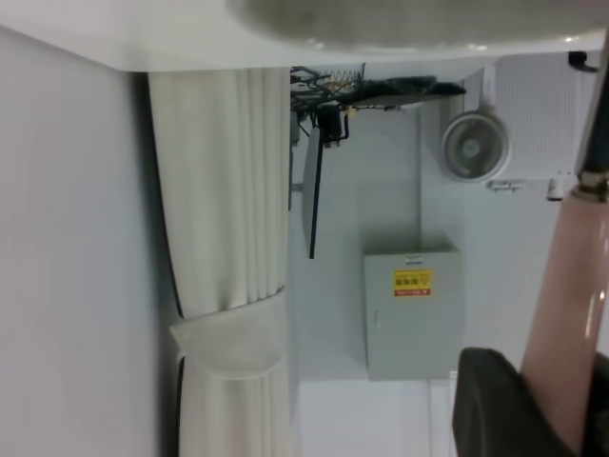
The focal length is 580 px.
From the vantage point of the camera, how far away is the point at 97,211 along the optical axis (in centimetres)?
65.2

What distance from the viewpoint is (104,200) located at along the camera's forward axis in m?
0.670

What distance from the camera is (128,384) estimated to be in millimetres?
731

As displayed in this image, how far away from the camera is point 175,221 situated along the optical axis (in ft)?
2.675

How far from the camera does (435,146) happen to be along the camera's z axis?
3068 mm

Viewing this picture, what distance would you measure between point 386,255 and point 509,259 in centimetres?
64.2

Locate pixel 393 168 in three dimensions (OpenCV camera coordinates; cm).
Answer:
(50.2, -35.2, 310.8)

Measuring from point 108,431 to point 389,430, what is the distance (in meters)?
2.879

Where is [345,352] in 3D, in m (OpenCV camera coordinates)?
(0.261, 0.677, 3.283)

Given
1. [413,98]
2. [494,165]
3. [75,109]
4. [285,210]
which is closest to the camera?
[75,109]

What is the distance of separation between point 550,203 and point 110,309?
2.816m

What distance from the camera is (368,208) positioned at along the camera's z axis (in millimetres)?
3155

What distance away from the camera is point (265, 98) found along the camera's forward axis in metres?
0.840

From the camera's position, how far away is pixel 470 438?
4.49 inches

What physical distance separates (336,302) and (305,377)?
48.0 cm

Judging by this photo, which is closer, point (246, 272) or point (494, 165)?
point (246, 272)

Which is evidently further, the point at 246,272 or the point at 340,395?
the point at 340,395

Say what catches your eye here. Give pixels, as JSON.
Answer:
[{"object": "handle", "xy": [571, 325]}]
